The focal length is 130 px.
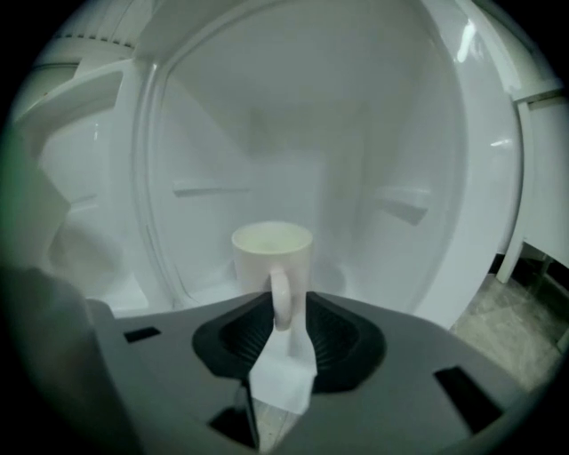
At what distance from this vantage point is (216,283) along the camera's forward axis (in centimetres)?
18.4

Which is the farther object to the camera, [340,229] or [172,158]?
[340,229]

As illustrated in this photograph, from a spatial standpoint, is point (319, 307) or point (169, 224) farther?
point (169, 224)

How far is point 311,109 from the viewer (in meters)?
0.16

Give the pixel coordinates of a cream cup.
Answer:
(271, 252)

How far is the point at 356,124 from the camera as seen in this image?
5.84 inches

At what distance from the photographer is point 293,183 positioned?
0.674ft

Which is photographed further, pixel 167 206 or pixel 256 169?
pixel 256 169

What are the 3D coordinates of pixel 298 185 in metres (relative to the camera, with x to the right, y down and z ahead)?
(0.016, -0.063, 0.204)

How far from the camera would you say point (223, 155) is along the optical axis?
17.4 cm

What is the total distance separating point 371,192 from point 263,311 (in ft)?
0.58

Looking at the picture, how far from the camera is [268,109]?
0.18 meters

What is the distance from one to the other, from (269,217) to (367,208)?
157 mm

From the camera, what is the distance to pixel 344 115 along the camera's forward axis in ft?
0.49

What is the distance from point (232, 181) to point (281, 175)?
3.09 inches

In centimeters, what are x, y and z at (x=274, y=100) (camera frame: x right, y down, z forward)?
(-2.2, -20.2, 17.1)

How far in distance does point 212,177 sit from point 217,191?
0.069 feet

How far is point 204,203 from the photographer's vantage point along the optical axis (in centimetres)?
16.3
